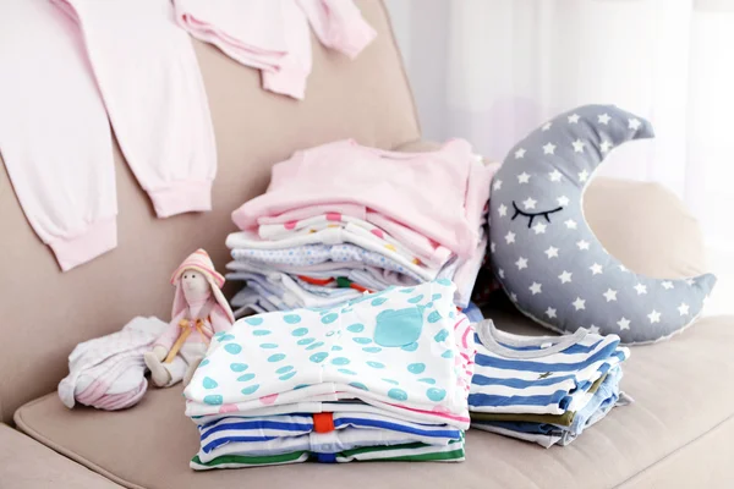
### How long is the folded striped shirt at pixel (344, 456) in cm? Answer in a sentence.
I make the folded striped shirt at pixel (344, 456) about 25 centimeters.

### Along whichever side is longest, how long is the folded white garment at pixel (346, 356) in cm? Tell me briefly.
27 centimeters or so.

### Compare the folded pink shirt at pixel (382, 188) with the folded white garment at pixel (346, 356): which one is closer to the camera? Answer in a sentence.
The nearer one is the folded white garment.

